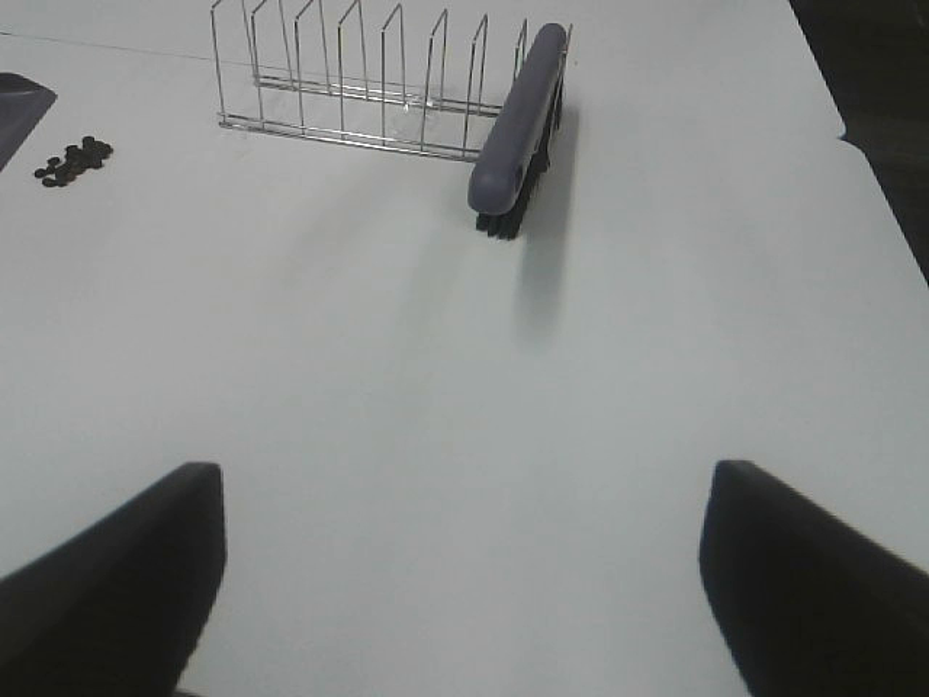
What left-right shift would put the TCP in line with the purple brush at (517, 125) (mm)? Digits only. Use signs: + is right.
+41
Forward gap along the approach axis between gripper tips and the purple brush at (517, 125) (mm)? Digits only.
366
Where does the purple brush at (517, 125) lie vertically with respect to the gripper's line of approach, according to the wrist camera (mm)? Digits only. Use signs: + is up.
+26
